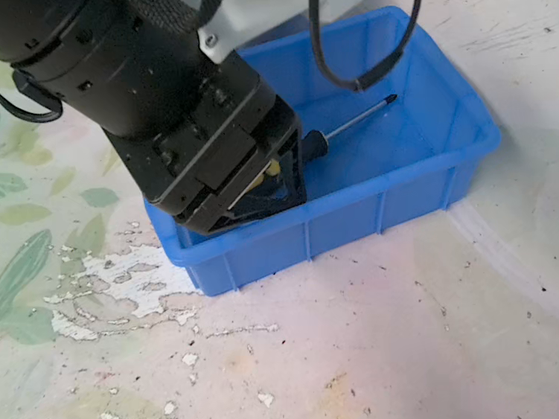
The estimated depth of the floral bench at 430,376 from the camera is 279 mm.
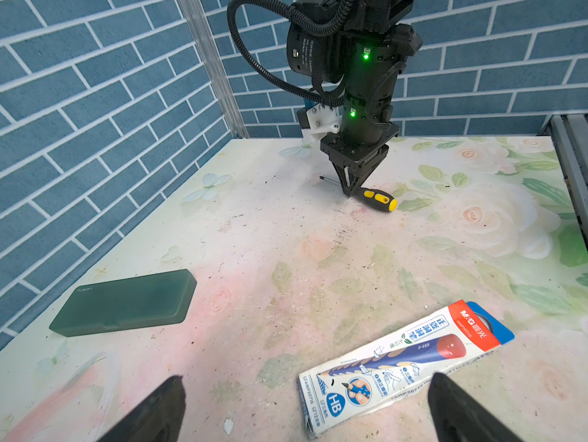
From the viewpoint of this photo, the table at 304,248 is 360 mm away.
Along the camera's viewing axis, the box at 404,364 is 218 mm out.
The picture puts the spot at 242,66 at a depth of 654 mm.
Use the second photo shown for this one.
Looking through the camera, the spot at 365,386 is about 215 mm away.
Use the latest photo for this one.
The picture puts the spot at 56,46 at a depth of 420 mm.
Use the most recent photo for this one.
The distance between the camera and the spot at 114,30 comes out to 481 mm.
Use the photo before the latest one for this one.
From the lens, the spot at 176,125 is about 217 mm away.
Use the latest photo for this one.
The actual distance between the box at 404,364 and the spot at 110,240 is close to 573 mm.
